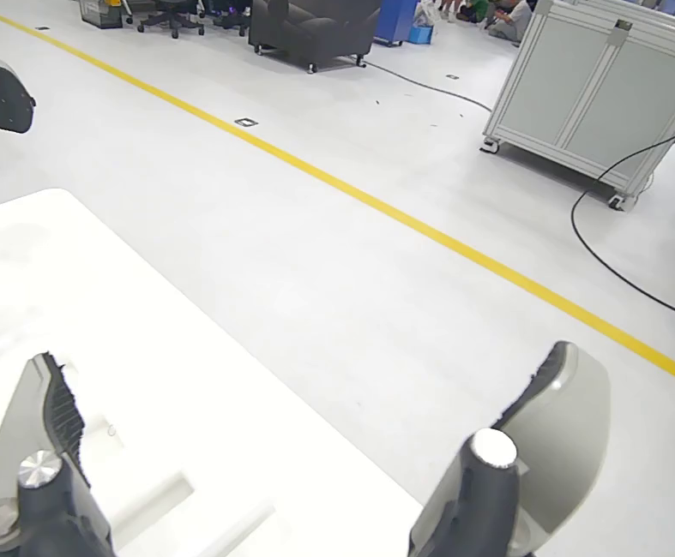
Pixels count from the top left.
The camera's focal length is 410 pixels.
- How much more distant from the viewpoint is pixel (368, 133) than pixel (640, 516)? Tell me briefly.
- About 1.71 m further away.
- Distance of pixel (99, 500) relative to pixel (117, 435)? Tell me briefly.
- About 0.06 m, straight-line.
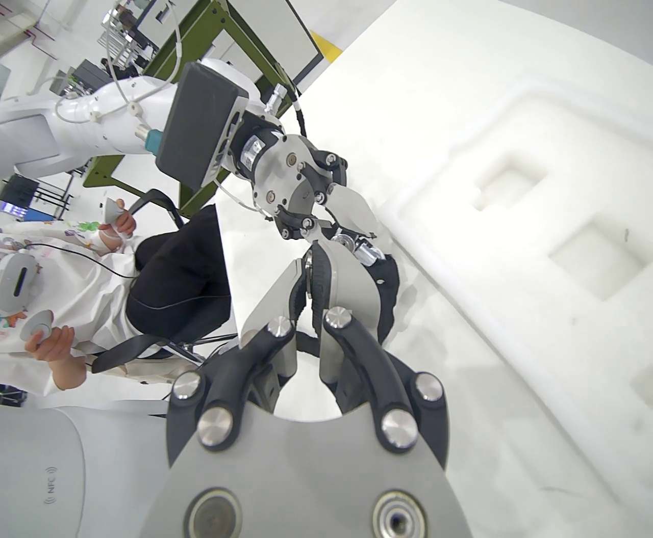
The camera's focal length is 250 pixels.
- How much more distant from the viewpoint is pixel (209, 242) than the cylinder located at (364, 252)? Tell me briefly.
- About 0.38 m further away.
- Distance of the cylinder located at (364, 252) relative to pixel (172, 139)? Tell me briefly.
- About 0.15 m, straight-line.
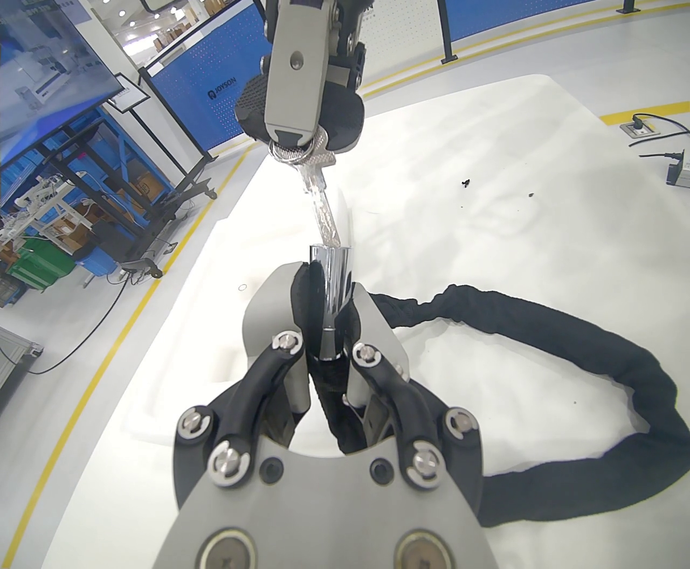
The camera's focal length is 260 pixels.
- How much more distant from the viewpoint is pixel (542, 153) than the key located at (322, 207)? Tell me briefly.
- About 0.19 m further away.
- Distance of the key located at (322, 207) relative to pixel (577, 366)? Tell me briefly.
- About 0.20 m, straight-line.
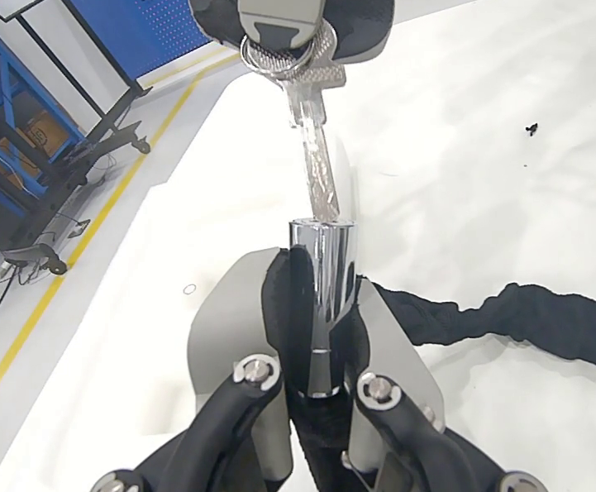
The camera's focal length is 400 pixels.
- How much more distant from the viewpoint is pixel (515, 270) than pixel (318, 66)? Tell me briefly.
- About 0.12 m further away.
- Distance of the lock located at (323, 253) relative to the key located at (317, 162)? Tell me briefly.
- About 0.03 m, straight-line.
